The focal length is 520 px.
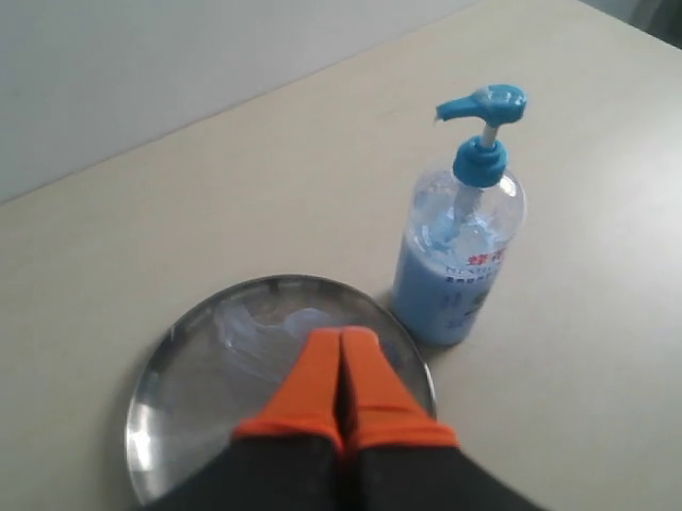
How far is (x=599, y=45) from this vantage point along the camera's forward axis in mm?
844

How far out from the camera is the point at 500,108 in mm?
336

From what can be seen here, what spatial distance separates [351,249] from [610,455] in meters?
0.300

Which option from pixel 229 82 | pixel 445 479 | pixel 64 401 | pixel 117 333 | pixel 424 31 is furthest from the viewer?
pixel 424 31

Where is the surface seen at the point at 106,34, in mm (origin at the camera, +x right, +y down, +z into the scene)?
(-247, -209, 560)

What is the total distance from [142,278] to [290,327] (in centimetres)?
16.8

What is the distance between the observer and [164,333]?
50.5 centimetres

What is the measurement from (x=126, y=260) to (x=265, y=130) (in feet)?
0.825

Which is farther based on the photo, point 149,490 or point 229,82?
point 229,82

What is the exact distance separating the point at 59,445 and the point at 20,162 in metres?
0.323

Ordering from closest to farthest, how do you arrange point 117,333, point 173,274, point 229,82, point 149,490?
point 149,490
point 117,333
point 173,274
point 229,82

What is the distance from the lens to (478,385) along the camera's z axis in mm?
475

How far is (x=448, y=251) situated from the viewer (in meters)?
0.404

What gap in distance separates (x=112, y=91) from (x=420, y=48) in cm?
46.6

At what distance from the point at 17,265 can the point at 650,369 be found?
2.081 ft

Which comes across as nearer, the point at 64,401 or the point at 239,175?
the point at 64,401

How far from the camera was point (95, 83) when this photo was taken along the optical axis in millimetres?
588

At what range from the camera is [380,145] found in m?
0.683

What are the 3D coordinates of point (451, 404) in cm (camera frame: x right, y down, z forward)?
(9.8, 15.2, 46.4)

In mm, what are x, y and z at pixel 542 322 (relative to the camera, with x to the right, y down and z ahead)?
(200, 89, 518)

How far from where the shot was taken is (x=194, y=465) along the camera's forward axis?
0.428 meters

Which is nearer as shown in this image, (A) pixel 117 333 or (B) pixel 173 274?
(A) pixel 117 333

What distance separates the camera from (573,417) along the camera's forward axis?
1.505ft
